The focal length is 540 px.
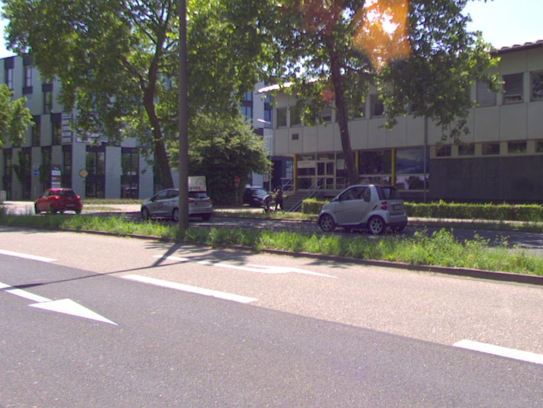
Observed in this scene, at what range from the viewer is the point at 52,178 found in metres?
60.8

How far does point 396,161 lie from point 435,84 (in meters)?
14.4

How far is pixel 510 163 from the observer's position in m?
27.7

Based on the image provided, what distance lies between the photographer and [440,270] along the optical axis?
9.03 m

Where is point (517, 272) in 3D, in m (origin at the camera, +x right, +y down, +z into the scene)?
(3.86, 1.05, 8.23)

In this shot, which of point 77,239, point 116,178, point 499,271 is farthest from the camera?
point 116,178

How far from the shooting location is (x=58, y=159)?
221 ft

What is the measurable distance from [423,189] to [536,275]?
27.8 metres

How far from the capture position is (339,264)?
10564 mm

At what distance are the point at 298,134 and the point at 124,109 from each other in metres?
12.0

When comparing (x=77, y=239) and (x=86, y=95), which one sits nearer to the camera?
(x=77, y=239)

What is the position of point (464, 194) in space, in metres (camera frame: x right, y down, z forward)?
(10.95, -0.52, 29.76)

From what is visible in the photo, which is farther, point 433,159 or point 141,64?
point 141,64

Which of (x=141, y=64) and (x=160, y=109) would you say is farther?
(x=160, y=109)

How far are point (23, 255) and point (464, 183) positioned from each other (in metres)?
23.4

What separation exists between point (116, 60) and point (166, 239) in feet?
48.3

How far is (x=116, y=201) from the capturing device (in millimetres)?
58886

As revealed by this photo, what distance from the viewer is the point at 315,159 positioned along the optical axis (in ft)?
128

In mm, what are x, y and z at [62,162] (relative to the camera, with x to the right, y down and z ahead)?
(-24452, -4828, 67290)

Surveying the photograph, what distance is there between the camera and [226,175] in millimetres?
46193

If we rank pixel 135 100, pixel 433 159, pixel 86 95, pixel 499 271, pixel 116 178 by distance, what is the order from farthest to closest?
1. pixel 116 178
2. pixel 135 100
3. pixel 86 95
4. pixel 433 159
5. pixel 499 271

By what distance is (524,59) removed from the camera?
2650 cm

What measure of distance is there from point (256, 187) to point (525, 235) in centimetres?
6409
